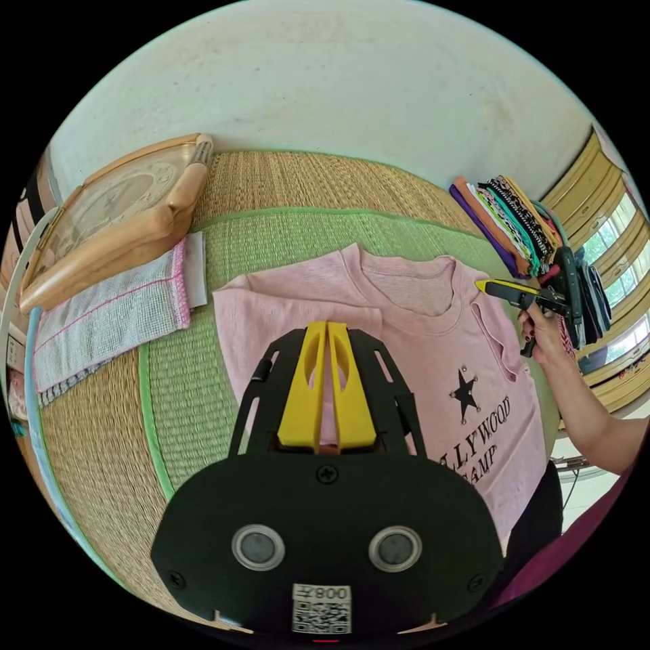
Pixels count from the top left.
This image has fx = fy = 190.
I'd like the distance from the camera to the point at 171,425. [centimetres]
Its depth is about 15.3 centimetres.
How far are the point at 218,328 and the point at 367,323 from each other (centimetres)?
It's about 19.6 centimetres.
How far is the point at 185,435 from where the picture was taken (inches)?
I'd say 6.1 inches.
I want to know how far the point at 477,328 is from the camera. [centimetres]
34.6 centimetres, roughly.
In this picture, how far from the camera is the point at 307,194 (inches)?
13.8 inches or so.
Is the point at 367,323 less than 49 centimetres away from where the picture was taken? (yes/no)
yes
